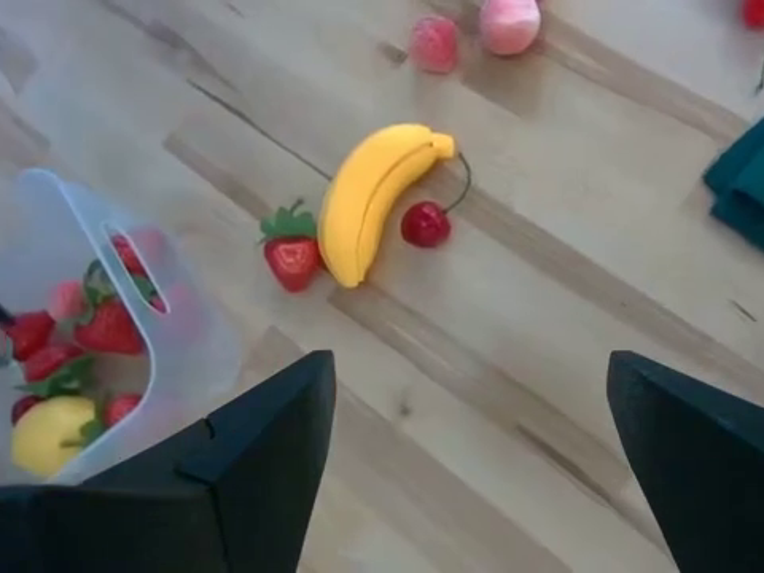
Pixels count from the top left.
After turning the image 90 degrees clockwise, is the loose strawberry at (292, 257) below or above the red cherry at (425, 225)?
Above.
If the loose strawberry at (292, 257) stays put and the red cherry at (425, 225) is nudged so they separate, which way is the red cherry at (425, 225) nudged, right or left, as the camera sees it?
Right.
